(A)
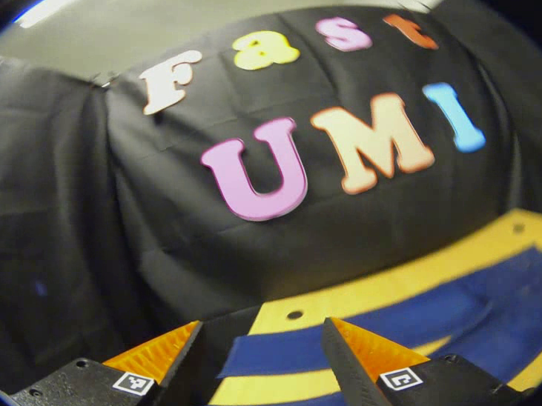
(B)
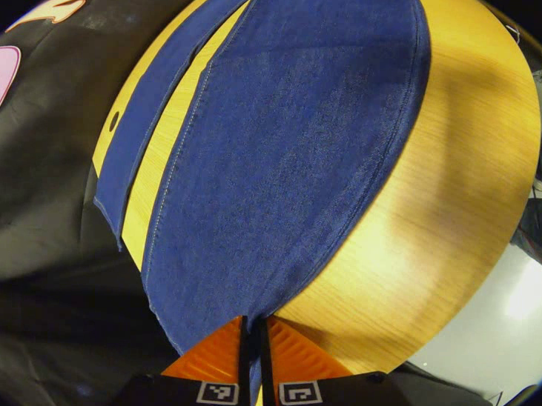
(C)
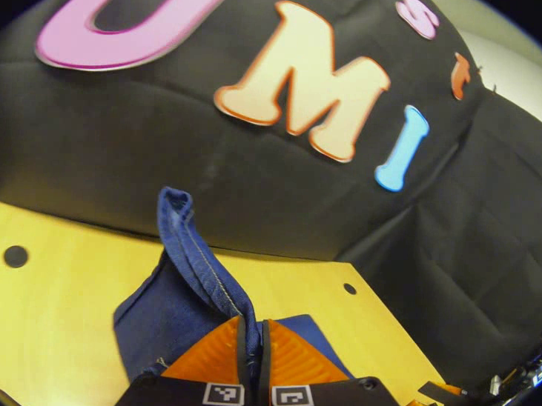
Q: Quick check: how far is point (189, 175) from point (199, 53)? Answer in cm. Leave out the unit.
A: 22.5
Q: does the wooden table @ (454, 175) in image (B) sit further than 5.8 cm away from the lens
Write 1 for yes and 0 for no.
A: 1
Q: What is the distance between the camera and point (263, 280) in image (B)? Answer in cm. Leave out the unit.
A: 13.7
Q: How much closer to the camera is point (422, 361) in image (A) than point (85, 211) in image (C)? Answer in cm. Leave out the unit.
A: 27.0
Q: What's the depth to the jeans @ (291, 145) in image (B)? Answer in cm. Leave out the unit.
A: 13.9
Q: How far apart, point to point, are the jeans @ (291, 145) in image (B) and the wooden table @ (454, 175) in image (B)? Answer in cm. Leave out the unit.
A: 9.3
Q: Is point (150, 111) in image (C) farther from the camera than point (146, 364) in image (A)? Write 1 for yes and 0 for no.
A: 1
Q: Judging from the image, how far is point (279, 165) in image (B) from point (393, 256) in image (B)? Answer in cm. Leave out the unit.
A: 8.7
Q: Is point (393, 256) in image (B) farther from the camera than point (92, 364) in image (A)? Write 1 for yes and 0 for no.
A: 1
